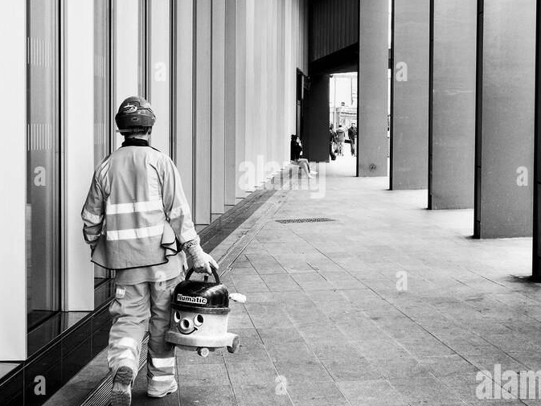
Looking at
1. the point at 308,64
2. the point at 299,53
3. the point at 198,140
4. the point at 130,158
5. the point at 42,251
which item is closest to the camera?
the point at 130,158

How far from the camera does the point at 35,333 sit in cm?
672

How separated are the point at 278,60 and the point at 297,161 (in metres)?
6.11

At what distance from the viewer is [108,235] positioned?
6.09 m

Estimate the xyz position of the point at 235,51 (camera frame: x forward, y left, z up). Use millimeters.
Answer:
(18901, 641, 2805)

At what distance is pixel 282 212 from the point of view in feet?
64.9

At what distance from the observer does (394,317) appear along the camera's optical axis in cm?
898

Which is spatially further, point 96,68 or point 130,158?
point 96,68

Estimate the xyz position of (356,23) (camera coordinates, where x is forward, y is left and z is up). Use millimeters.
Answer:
(36825, -3115, 6490)

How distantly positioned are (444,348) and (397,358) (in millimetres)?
507

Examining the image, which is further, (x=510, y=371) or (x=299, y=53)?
(x=299, y=53)

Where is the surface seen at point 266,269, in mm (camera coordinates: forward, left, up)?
(12032, 48, -791)

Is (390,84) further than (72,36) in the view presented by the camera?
Yes

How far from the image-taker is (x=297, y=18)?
1548 inches

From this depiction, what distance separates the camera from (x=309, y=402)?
6.21 meters

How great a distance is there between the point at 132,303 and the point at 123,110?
1170 millimetres

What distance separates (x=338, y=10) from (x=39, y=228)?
118 feet

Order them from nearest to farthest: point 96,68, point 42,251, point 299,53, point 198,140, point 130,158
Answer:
1. point 130,158
2. point 42,251
3. point 96,68
4. point 198,140
5. point 299,53

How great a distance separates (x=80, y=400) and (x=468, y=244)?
30.6ft

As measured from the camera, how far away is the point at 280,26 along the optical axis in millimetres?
30390

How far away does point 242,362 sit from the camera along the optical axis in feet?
24.0

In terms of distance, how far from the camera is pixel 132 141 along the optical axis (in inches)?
245

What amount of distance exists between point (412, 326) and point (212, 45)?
8769 millimetres
